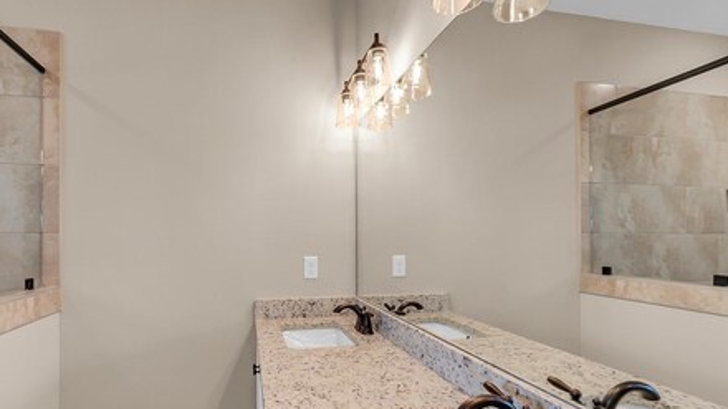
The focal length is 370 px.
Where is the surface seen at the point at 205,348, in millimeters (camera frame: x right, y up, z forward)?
(-848, -766, 1806)

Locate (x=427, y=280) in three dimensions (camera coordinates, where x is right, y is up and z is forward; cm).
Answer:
(21, -28, 136)

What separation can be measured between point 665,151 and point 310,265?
1.65 m

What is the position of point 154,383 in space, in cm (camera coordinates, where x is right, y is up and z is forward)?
(-109, -92, 170)

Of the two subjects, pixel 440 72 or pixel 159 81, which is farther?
pixel 159 81

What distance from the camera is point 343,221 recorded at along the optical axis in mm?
2117

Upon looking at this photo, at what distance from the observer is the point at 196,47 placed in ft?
6.46

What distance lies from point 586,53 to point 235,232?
65.0 inches

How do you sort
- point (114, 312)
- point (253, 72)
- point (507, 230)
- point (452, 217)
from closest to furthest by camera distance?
point (507, 230)
point (452, 217)
point (114, 312)
point (253, 72)

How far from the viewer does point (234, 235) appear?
192 centimetres

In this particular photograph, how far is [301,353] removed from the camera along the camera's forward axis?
134cm

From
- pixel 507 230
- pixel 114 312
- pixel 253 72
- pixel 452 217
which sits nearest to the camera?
pixel 507 230

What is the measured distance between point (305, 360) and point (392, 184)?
830 mm

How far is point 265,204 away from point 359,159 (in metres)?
0.58

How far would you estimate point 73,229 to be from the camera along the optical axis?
1.67 metres

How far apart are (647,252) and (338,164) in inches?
64.3

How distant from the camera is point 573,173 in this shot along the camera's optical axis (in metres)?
0.81

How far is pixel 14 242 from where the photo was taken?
1538 millimetres

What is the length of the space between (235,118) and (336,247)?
897mm

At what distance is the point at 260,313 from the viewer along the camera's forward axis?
6.19ft

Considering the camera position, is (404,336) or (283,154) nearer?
(404,336)

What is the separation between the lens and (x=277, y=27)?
2116 millimetres

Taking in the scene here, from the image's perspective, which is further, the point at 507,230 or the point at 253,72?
the point at 253,72
